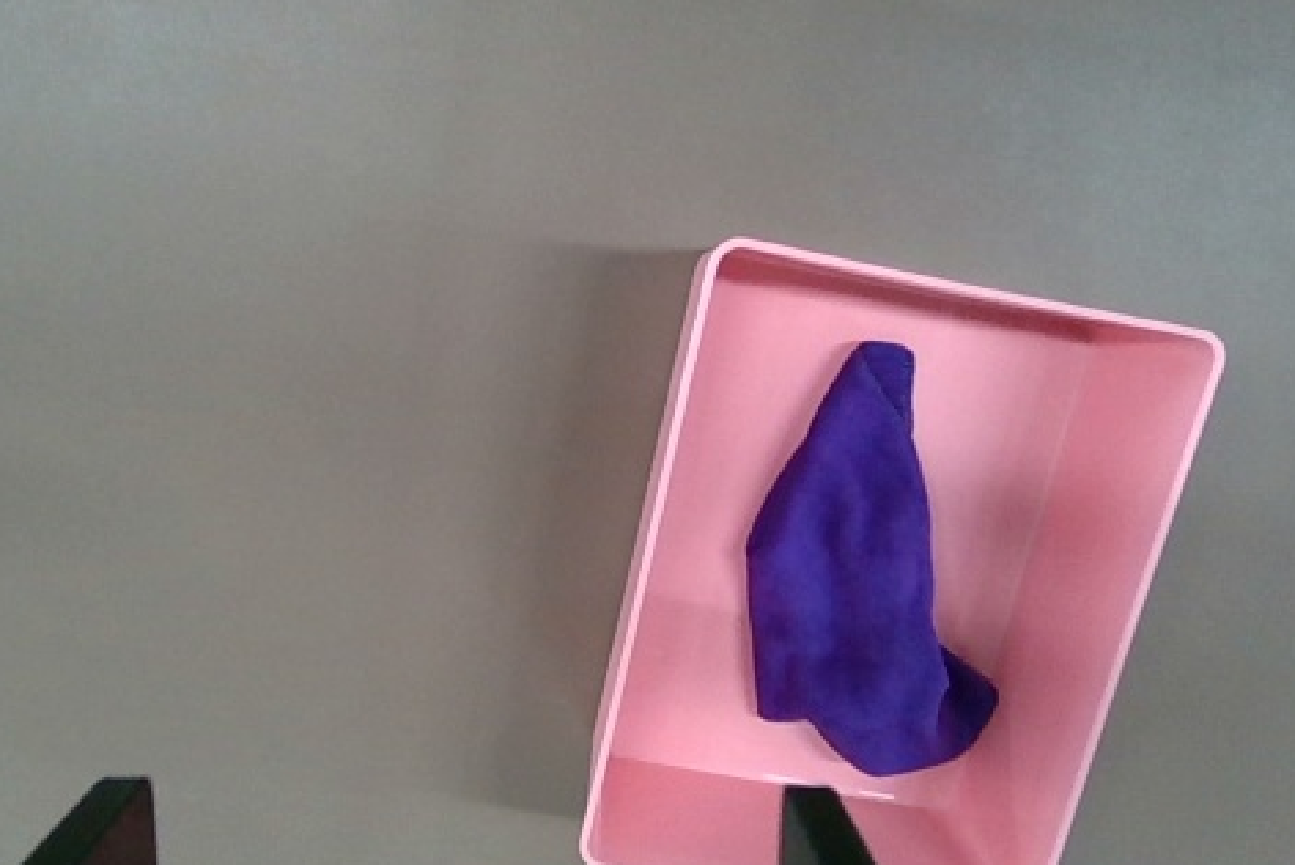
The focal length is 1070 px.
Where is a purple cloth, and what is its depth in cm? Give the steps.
Location: (851, 657)
Opposite edges: (809, 430), (896, 773)
Apparent size = sqrt((896 - 809)^2 + (773 - 430)^2) = 354 px
Physical size: about 20.4 cm
Distance = focal length * physical size / apparent size = 1070 * 20.4 / 354 = 61.7 cm
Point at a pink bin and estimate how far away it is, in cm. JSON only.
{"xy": [1057, 416], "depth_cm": 58.5}
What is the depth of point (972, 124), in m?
0.553
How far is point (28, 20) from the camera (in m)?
0.543
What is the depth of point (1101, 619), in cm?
52.7
